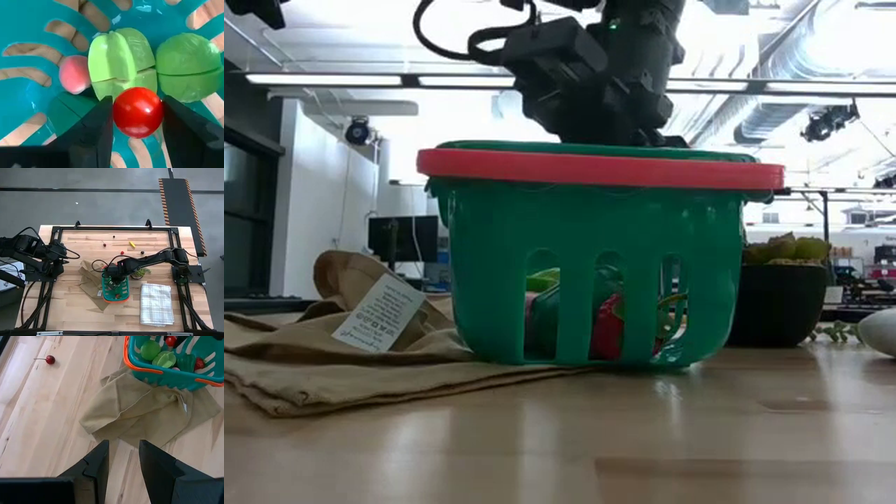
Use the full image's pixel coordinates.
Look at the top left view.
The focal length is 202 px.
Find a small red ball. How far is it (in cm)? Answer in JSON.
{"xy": [137, 110], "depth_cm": 9.3}
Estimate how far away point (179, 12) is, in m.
0.16
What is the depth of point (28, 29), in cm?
13.1
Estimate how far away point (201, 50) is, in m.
0.13
